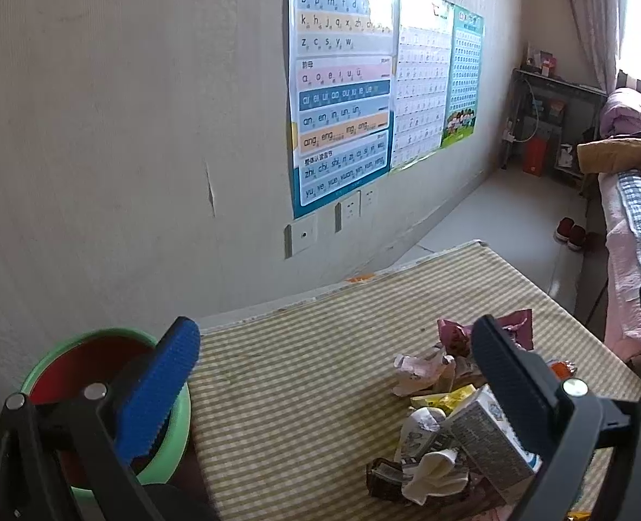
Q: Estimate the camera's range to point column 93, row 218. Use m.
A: ~0.43m
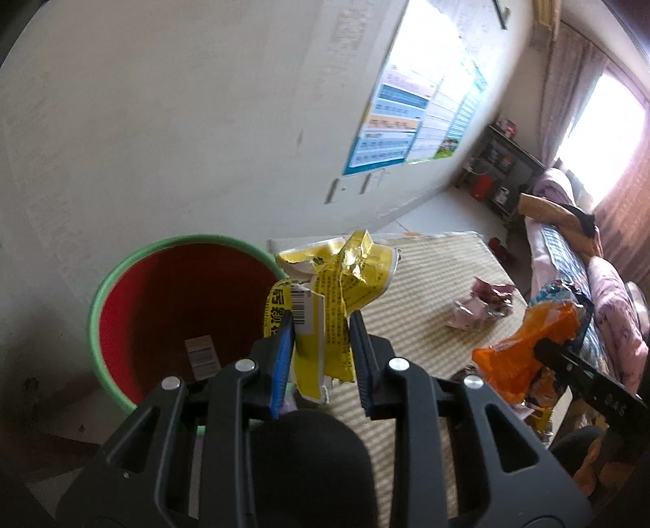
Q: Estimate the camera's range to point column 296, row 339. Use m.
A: ~0.12m
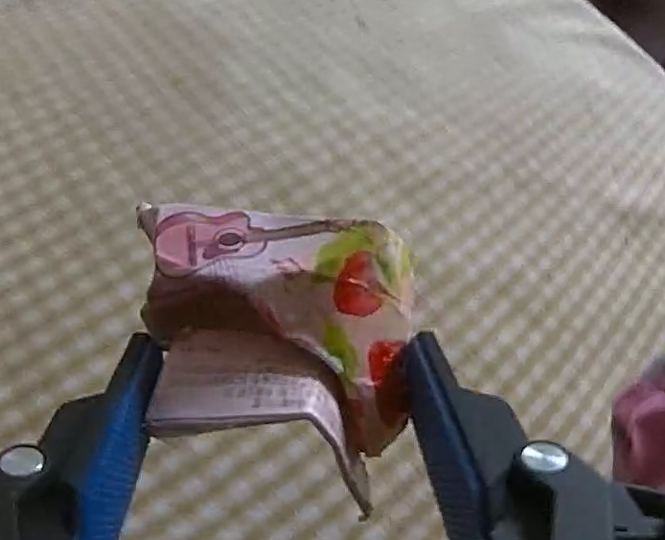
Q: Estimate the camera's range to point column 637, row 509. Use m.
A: ~0.08m
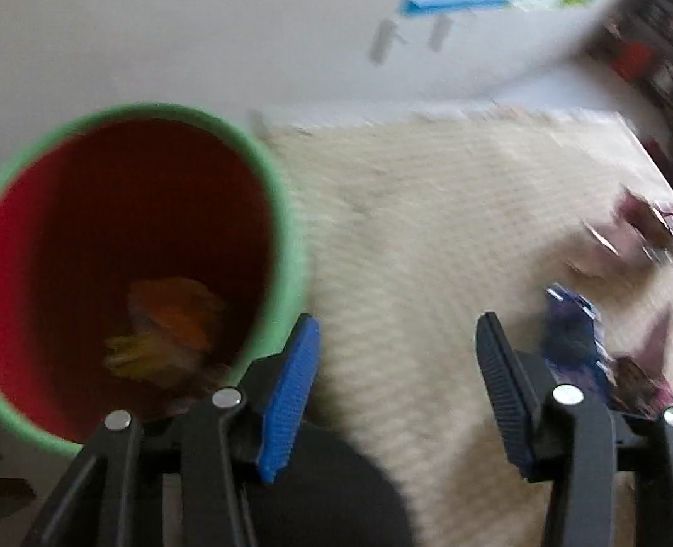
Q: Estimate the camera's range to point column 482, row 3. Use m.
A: ~0.65m
